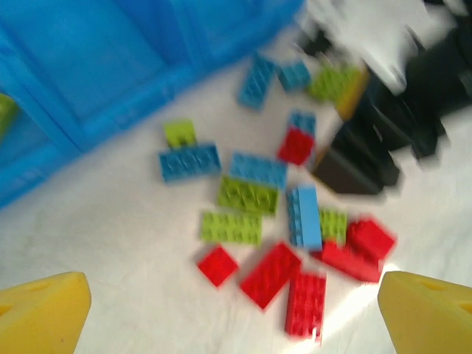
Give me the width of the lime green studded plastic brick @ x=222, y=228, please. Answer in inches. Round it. 1 inch
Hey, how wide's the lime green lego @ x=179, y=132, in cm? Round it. 3 centimeters
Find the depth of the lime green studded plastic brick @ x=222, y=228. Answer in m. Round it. 0.30 meters
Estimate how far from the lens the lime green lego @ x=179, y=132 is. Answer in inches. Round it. 12 inches
